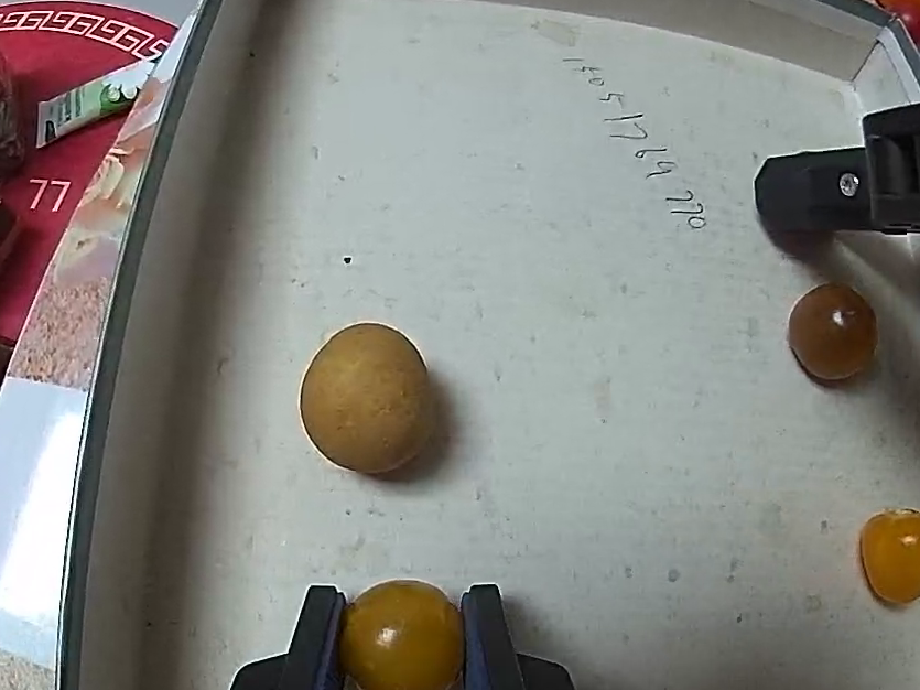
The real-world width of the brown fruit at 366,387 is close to 0.9 inches.
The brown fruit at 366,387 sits 4.6 inches from the camera.
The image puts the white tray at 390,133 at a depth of 6.2 inches.
